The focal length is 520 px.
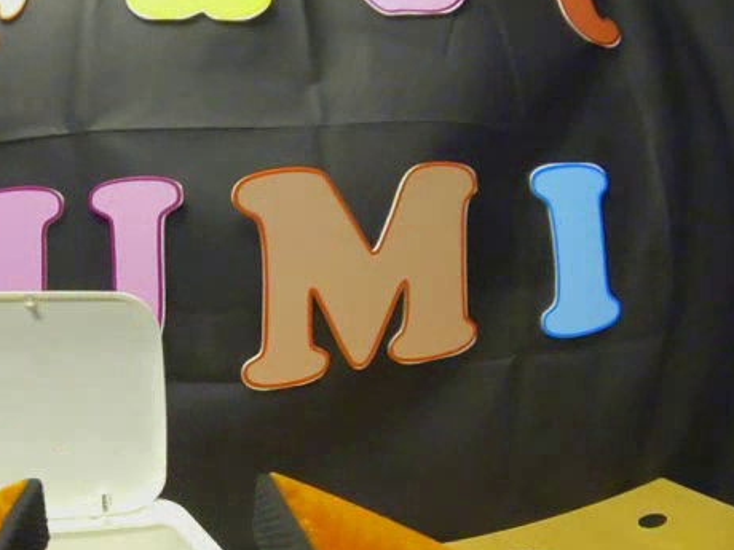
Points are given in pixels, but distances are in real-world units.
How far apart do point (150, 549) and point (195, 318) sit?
0.349 metres

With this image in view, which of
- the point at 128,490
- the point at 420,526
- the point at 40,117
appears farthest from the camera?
the point at 420,526

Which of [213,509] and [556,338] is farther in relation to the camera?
[556,338]

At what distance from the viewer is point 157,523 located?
29.8 centimetres

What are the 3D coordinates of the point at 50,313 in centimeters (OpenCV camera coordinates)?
(-19.3, 3.0, 26.7)

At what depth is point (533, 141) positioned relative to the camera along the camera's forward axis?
70.0 cm

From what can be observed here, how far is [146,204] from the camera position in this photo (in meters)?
0.564

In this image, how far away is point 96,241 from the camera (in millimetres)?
558

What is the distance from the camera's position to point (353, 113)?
645mm

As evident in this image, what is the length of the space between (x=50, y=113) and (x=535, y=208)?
0.697m

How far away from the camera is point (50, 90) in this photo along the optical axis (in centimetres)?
55.5

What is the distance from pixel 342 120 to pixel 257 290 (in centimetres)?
27.5

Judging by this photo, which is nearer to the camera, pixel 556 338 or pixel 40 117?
pixel 40 117

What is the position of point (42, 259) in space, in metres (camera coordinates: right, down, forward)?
(-0.404, -0.019, 0.538)

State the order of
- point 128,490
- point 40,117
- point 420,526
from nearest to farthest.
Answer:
point 128,490, point 40,117, point 420,526

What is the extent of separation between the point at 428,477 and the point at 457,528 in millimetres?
132

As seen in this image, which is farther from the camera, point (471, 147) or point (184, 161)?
point (471, 147)

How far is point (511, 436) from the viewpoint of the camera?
2.304ft

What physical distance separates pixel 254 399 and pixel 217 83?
18.64 inches

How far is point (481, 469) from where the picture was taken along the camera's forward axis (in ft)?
2.280

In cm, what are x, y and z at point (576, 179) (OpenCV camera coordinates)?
(33.2, -14.7, 71.2)

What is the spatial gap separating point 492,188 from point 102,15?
63.6 cm

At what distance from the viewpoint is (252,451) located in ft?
2.000
